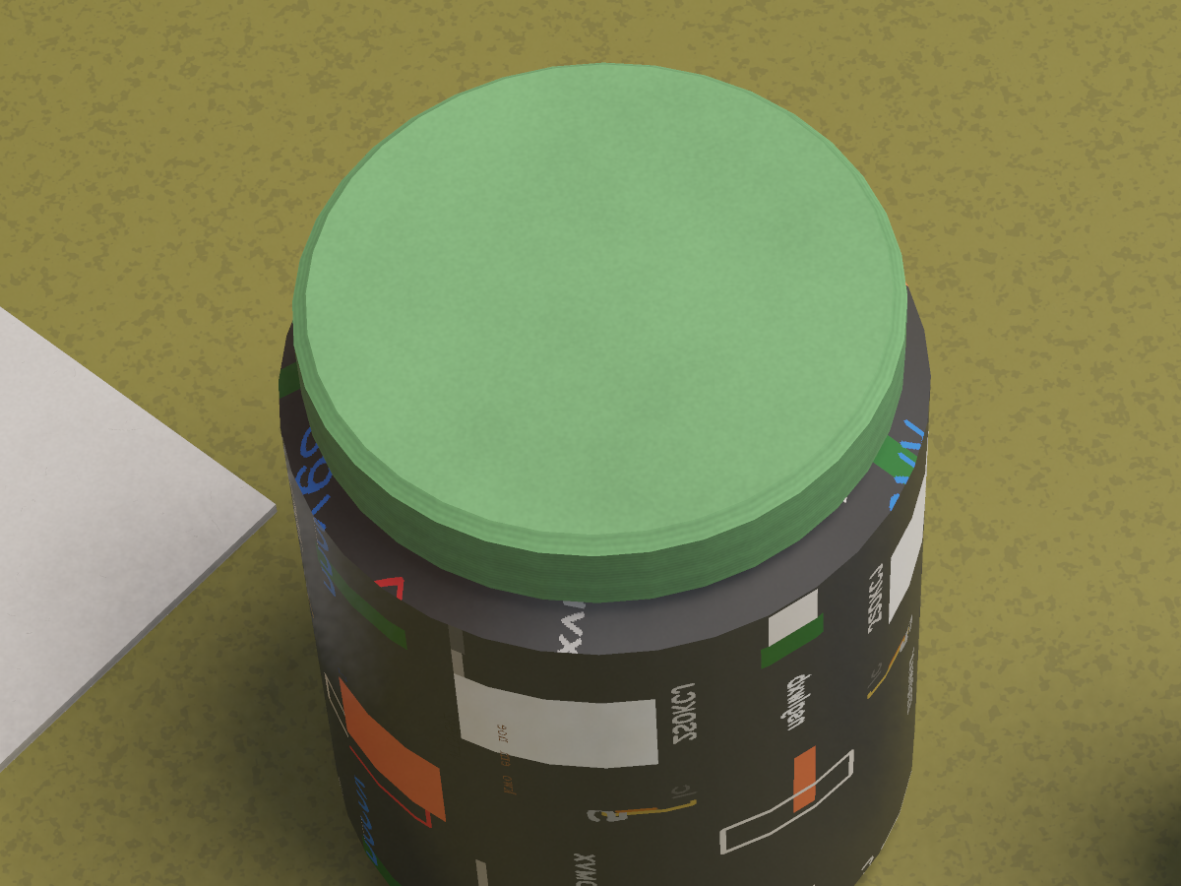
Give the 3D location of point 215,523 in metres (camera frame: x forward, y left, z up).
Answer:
(0.705, 0.060, -0.013)

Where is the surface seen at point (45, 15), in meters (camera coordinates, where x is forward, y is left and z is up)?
(0.771, 0.096, 0.075)

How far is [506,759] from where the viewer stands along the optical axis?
60.1 cm

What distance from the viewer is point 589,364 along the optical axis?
1.891ft

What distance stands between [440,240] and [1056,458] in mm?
156

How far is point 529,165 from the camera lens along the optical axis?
596mm

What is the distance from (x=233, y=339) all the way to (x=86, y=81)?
6.3 cm

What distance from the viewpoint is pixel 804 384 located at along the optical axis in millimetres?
573

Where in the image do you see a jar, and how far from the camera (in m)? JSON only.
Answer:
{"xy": [611, 489], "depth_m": 0.565}

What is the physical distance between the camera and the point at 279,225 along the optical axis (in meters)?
0.74

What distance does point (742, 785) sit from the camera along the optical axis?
609 mm

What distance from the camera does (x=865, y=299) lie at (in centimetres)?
58.1

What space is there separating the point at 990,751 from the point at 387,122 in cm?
16.1

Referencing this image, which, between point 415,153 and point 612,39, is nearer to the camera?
point 415,153

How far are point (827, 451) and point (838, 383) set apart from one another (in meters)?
0.01

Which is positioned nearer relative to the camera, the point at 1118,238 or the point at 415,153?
the point at 415,153

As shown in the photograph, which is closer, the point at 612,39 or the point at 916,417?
the point at 916,417

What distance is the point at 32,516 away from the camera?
27.82 inches
